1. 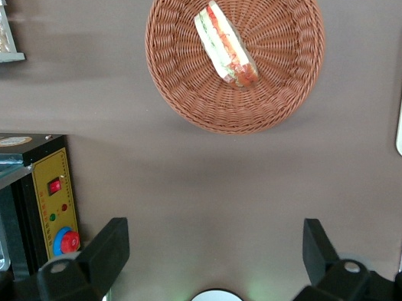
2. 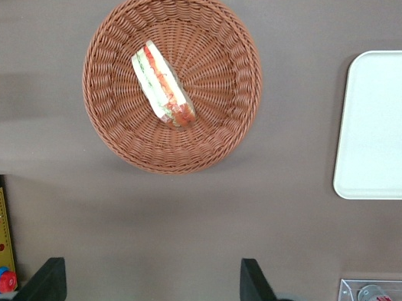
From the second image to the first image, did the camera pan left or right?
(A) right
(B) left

B

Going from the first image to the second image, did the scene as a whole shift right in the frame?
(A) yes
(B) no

B

